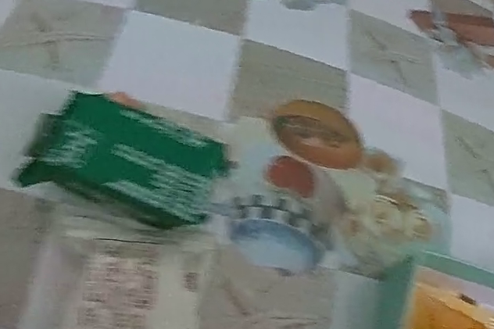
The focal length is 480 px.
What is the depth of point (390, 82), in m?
0.277
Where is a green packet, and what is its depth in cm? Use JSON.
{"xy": [146, 166], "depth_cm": 19.4}
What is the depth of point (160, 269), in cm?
18.9
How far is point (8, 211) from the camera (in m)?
0.201
